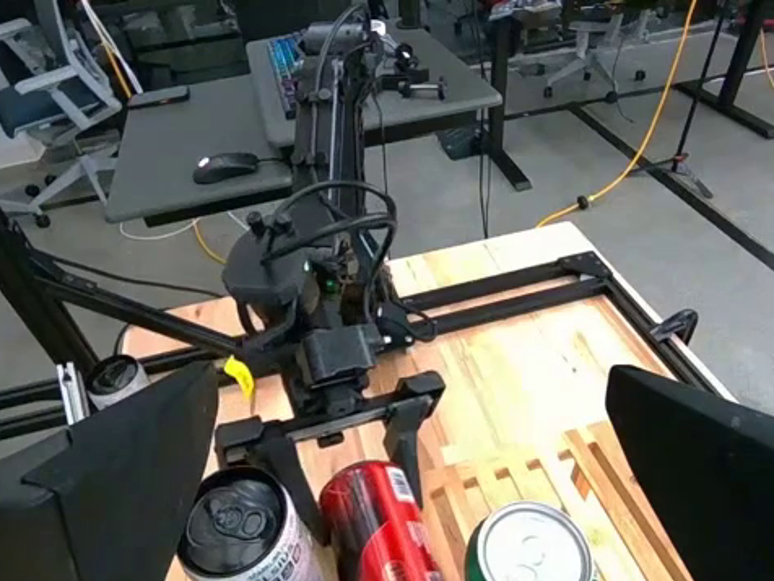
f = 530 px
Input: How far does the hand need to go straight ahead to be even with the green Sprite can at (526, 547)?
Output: Around 98 mm forward.
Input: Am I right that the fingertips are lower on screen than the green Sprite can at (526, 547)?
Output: No.
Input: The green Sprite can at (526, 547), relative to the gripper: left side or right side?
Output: Easy: right.
